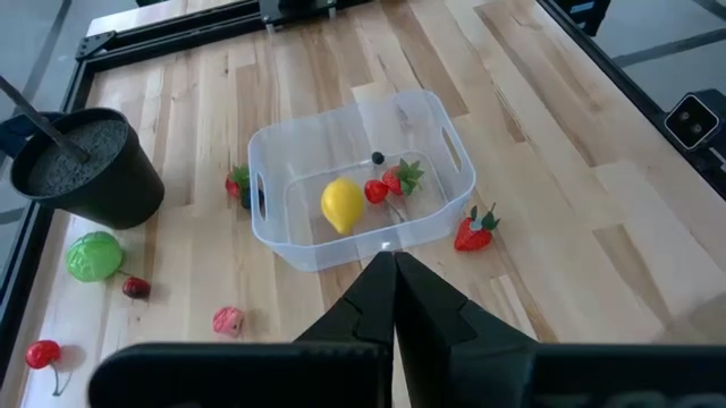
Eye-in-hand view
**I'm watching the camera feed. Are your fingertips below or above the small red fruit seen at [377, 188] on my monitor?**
Below

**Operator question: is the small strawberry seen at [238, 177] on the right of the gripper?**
No

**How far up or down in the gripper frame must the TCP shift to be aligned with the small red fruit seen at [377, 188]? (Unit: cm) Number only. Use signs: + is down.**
6

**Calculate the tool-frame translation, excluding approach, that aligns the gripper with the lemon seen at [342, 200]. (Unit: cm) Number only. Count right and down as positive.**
[-3, 6]

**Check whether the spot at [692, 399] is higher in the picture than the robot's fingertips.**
No

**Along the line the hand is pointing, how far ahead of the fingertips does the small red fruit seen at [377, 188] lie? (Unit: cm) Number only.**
27

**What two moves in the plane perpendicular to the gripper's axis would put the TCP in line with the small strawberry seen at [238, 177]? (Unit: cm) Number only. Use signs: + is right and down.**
[-15, 5]

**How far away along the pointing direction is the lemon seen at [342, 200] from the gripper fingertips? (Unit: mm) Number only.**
234

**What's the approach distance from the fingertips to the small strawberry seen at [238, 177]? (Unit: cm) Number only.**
30

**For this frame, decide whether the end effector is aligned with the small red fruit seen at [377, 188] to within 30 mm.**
No

